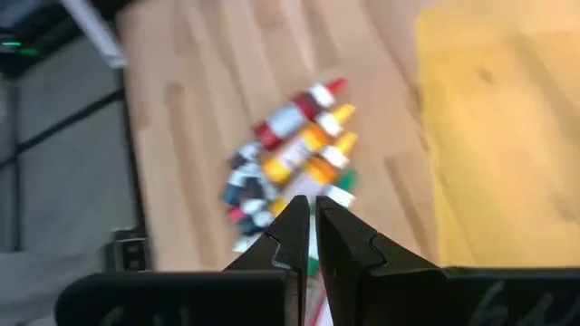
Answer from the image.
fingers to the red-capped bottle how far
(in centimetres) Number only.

23.5

